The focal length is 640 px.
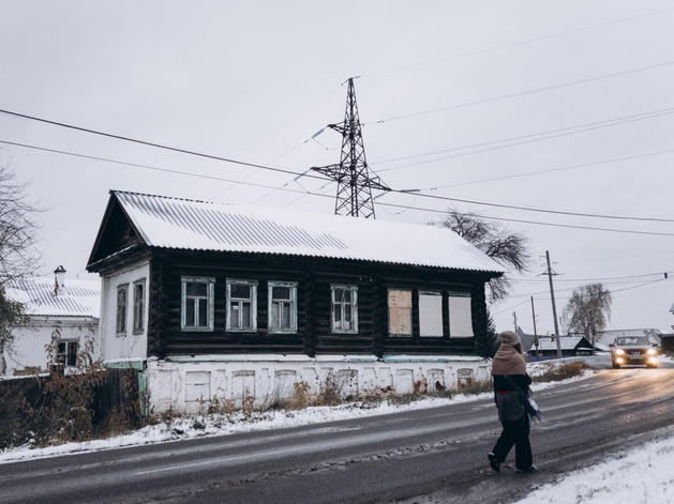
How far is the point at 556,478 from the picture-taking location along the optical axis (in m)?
7.68

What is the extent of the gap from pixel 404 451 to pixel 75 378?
978 centimetres

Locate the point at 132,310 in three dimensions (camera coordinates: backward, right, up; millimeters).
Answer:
(-20141, -6453, -1858)

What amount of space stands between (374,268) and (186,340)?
752cm

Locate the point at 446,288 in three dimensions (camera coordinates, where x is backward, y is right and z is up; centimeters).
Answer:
(-2522, 432, -144)

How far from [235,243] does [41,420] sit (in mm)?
7419

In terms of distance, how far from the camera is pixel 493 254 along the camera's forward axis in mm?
48188

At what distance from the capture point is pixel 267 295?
20.7m

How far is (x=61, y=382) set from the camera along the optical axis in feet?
51.2

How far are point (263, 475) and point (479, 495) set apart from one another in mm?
2829

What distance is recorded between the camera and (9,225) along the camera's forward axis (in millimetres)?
20891

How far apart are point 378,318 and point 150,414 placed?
916cm

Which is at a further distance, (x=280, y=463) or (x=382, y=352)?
(x=382, y=352)

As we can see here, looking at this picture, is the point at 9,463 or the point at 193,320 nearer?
the point at 9,463

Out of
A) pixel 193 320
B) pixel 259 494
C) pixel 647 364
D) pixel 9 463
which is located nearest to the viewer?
pixel 259 494

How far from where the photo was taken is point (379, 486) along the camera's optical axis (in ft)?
24.8

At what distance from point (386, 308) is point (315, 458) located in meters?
14.2

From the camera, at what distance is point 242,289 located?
2034 cm

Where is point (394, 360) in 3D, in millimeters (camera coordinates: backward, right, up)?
(-22984, 2082, -3894)

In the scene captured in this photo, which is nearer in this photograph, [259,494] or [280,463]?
[259,494]

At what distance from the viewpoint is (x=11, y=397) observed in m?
16.0

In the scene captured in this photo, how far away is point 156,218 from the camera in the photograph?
2014 cm

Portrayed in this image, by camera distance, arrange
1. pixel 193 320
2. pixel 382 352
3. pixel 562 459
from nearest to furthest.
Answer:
pixel 562 459
pixel 193 320
pixel 382 352
